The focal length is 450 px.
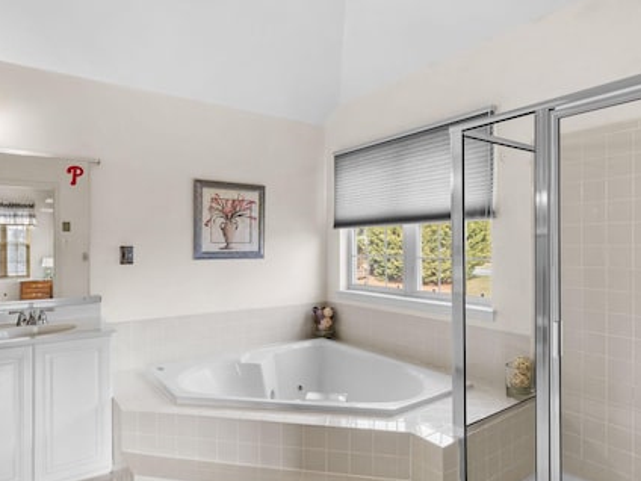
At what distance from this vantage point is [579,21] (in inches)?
87.4

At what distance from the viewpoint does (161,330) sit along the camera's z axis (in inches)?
117

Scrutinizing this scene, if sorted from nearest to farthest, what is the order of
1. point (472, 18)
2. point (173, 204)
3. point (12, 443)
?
point (12, 443) → point (472, 18) → point (173, 204)

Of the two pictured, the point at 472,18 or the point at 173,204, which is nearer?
the point at 472,18

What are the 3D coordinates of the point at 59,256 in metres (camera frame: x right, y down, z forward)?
(-1.52, 0.09, 2.62)

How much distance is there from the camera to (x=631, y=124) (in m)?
1.82

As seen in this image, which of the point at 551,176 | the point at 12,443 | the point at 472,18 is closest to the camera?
the point at 551,176

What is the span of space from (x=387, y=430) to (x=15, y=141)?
250 centimetres

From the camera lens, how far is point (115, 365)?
9.16 feet

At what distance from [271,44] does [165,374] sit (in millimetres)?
2204

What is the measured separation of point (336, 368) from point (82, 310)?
67.7 inches

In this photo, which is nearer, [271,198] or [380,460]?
[380,460]

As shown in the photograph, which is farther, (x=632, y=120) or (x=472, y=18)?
(x=472, y=18)

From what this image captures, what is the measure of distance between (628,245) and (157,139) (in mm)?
2665

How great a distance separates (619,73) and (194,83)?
239 centimetres

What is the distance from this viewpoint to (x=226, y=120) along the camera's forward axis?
3.25m

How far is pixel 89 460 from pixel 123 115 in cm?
200

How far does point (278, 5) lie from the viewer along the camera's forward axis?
281cm

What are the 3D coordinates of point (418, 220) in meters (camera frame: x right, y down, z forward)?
(0.64, -0.13, 3.02)

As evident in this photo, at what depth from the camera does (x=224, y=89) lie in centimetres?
315

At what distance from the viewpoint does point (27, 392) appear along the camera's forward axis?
2191 millimetres

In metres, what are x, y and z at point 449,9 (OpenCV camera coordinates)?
(0.72, -1.28, 2.58)

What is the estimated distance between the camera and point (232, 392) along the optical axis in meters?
2.93
